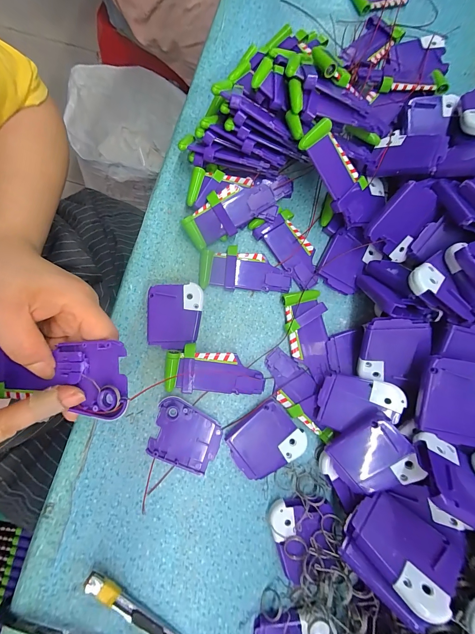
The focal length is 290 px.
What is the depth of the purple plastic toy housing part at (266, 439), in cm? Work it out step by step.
Endpoints: (235, 463), (293, 419)
Actual size ≈ 6.4 cm
Size in the image = √((293 − 235)² + (463 − 419)²) = 73 px
Distance from the camera = focal length × actual size ÷ size in the image = 290 × 6.4 ÷ 73 = 25.4 cm
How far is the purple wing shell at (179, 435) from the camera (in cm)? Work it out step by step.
Endpoints: (156, 423), (219, 446)
Actual size ≈ 6.1 cm
Size in the image = √((219 − 156)² + (446 − 423)²) = 67 px
Distance from the camera = focal length × actual size ÷ size in the image = 290 × 6.1 ÷ 67 = 26.4 cm
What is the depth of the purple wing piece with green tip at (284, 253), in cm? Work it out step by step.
Endpoints: (255, 218), (315, 285)
Actual size ≈ 9.0 cm
Size in the image = √((315 − 255)² + (285 − 218)²) = 90 px
Distance from the camera = focal length × actual size ÷ size in the image = 290 × 9.0 ÷ 90 = 29.0 cm
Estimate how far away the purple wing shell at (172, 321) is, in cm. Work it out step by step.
Endpoints: (176, 284), (176, 350)
Actual size ≈ 6.3 cm
Size in the image = 350 − 284 = 66 px
Distance from the camera = focal length × actual size ÷ size in the image = 290 × 6.3 ÷ 66 = 27.7 cm
